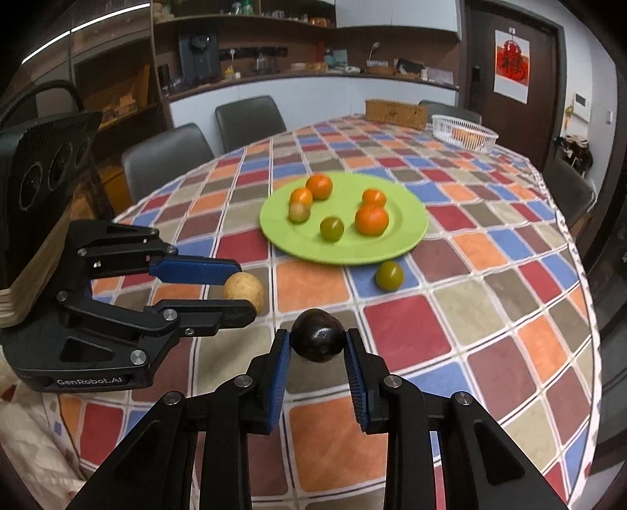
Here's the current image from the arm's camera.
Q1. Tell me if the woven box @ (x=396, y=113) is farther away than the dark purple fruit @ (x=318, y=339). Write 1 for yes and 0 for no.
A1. 1

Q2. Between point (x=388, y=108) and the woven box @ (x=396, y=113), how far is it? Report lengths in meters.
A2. approximately 0.040 m

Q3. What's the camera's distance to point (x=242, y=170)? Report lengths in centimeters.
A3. approximately 48.9 cm

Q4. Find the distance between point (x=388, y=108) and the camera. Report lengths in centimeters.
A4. approximately 78.6 cm

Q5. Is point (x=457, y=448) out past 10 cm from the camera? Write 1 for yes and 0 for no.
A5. 0

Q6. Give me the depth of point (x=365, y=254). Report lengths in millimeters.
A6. approximately 240 mm

